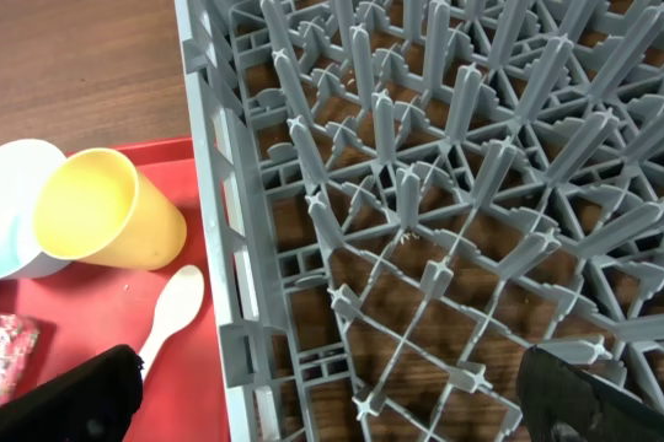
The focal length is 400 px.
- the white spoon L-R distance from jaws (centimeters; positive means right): -11.4
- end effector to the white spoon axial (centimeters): 17.9
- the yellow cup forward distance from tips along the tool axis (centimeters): 20.1
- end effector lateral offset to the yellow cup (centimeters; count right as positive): -17.0
